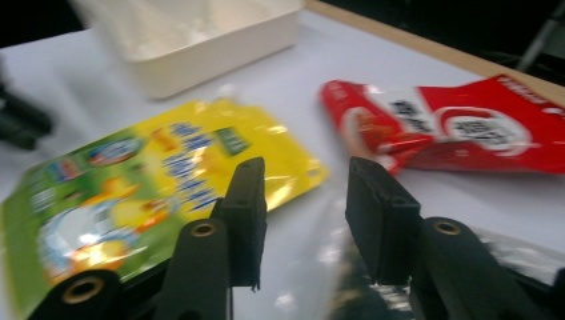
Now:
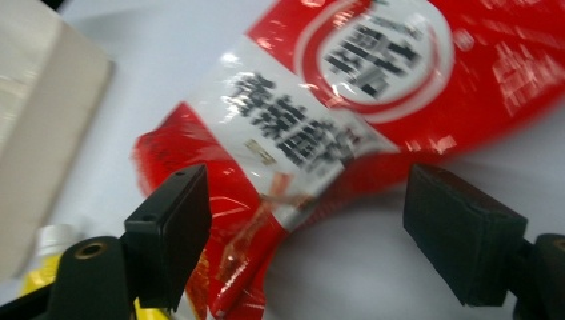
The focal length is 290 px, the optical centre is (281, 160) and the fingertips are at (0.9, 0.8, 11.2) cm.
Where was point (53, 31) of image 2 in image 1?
[289, 11]
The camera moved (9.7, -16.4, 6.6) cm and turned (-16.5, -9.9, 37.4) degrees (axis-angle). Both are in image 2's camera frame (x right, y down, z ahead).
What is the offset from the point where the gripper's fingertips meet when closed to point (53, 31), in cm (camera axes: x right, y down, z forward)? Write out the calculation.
In image 1: (289, 11)
Lens distortion: small
Corrected for the turn = (289, 11) rotated by (16.5, 9.9, -37.4) degrees = (201, -91)
Disparity in x = 201 - 53 = 148 px
Pixels from centre = 201 - 281 = -80 px
Depth = (focal length × move right - pixels from centre × move ahead) / disparity = (290 × 9.7 - (-80) × 6.6) / 148 = (2813 - (-528)) / 148 = 3341 / 148 = 22.6 cm
Right of the camera ≈ -17.9 cm
Down from the camera ≈ -10.2 cm
From the fingertips = (right, down, depth) - fingertips = (-17.9, -10.2, 22.6) - (0.9, 0.8, 11.2) = (-18.8, -11.0, 11.4) cm
Is that point where the fingertips would close? no
